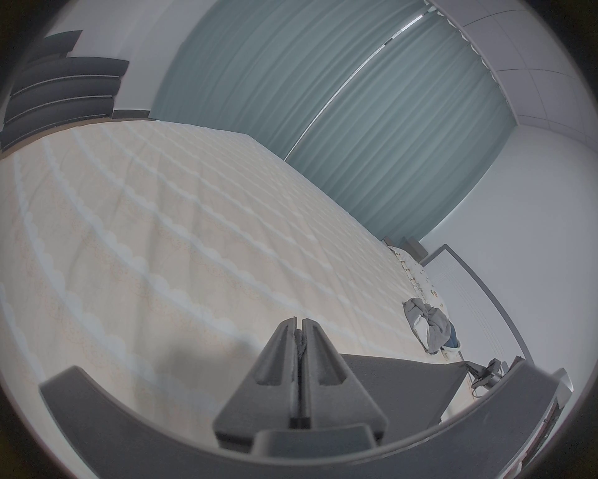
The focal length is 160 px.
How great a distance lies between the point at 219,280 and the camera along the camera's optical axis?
188 millimetres

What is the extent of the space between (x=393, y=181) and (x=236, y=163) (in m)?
1.44

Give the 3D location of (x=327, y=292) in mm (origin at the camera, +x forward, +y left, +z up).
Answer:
(315, -59, -107)

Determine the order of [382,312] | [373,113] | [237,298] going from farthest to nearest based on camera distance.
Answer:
[373,113] → [382,312] → [237,298]

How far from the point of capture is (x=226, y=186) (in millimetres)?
351

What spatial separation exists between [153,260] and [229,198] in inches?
8.37

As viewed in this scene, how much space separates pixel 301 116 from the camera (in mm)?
1169

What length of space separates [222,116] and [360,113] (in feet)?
4.08

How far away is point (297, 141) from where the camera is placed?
4.197 ft

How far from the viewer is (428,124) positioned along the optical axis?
0.99 meters

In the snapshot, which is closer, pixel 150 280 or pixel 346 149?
pixel 150 280

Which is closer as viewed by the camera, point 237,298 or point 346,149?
point 237,298

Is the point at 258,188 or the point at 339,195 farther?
the point at 339,195

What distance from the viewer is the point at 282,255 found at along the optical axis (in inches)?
12.10

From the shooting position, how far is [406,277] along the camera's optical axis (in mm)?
991

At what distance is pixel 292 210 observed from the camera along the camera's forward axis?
1.622 ft

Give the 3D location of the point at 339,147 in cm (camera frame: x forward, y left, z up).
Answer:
(126.4, -36.3, 80.4)

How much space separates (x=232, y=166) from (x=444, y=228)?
2.09 meters

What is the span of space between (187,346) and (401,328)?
55.7 cm

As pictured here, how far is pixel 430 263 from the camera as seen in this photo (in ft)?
4.29

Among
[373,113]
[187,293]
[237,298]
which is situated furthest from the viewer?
[373,113]

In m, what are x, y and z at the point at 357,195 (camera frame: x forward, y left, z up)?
(1.468, -0.571, 0.425)

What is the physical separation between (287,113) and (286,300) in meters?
1.49
